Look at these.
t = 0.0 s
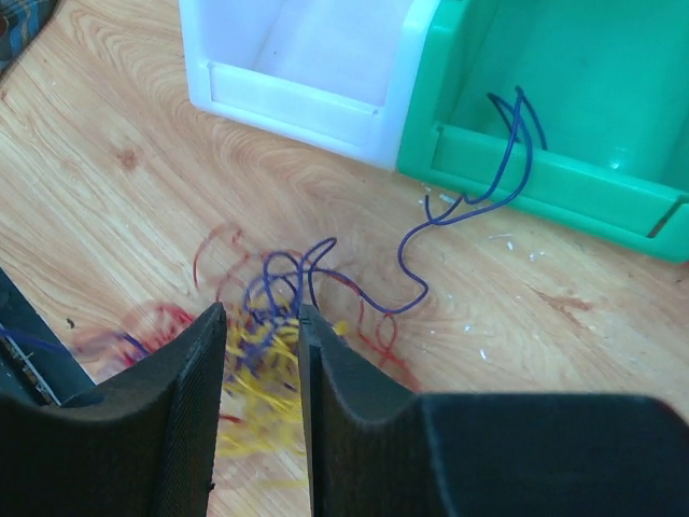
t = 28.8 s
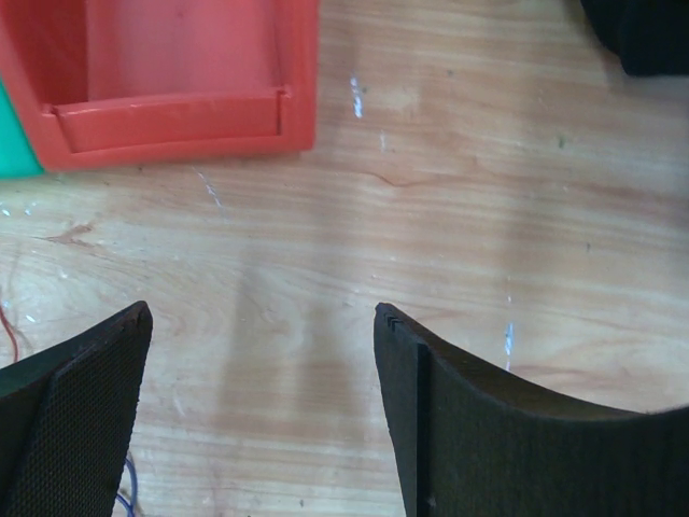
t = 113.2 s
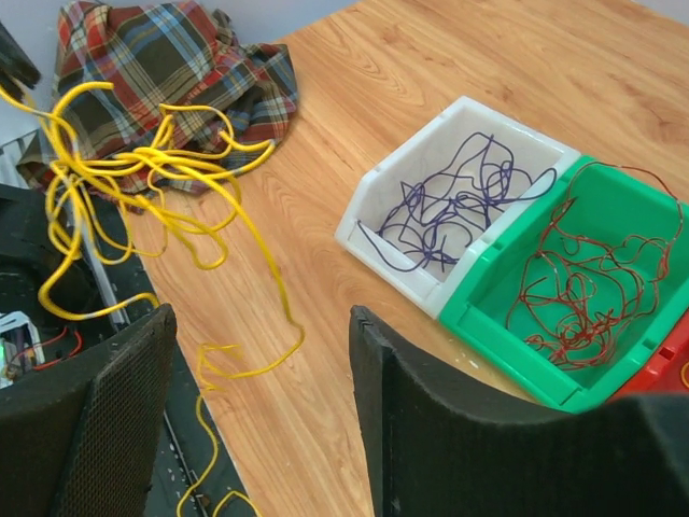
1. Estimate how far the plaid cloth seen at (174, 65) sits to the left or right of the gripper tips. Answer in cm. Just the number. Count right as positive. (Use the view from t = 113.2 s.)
-11.0
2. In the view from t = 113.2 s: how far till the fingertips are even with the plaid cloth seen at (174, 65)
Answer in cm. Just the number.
39.1
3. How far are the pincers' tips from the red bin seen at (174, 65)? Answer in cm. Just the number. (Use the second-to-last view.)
15.6
